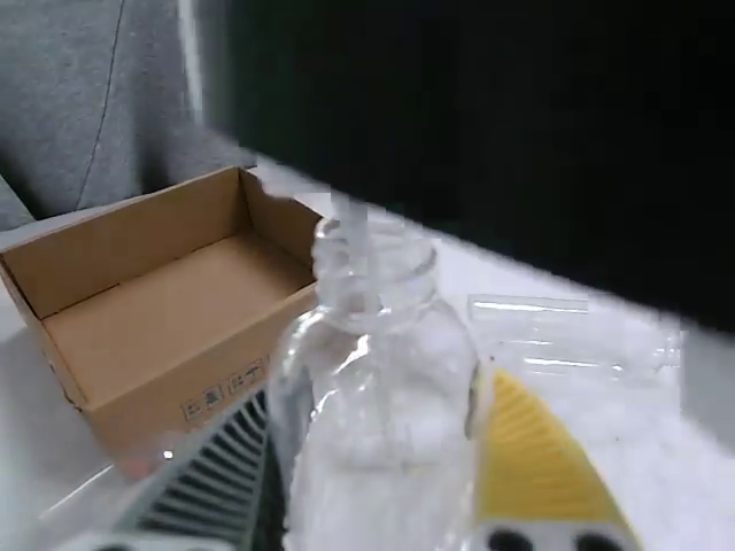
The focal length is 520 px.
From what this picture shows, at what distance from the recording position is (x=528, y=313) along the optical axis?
324mm

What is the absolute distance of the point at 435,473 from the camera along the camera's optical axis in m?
0.095

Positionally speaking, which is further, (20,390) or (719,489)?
(20,390)

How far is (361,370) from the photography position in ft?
0.316

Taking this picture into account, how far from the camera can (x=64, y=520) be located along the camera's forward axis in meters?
0.242

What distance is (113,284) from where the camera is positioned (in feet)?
1.245

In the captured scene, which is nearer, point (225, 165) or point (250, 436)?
point (250, 436)

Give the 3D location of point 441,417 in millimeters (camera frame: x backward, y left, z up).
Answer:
(-97, -14, -27)

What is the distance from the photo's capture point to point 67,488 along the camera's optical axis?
25.7 centimetres

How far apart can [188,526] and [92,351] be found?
0.969 ft

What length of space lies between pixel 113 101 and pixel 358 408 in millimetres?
438

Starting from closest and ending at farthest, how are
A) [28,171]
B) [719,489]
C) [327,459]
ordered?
[327,459] → [719,489] → [28,171]

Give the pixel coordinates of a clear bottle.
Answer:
[380,392]

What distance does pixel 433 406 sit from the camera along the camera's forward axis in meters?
0.097

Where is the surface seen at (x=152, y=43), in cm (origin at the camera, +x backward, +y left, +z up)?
(-41.6, 17.4, 18.6)

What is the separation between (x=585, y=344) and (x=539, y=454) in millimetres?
228

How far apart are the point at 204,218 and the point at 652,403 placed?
12.82 inches

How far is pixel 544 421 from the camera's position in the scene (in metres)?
0.100
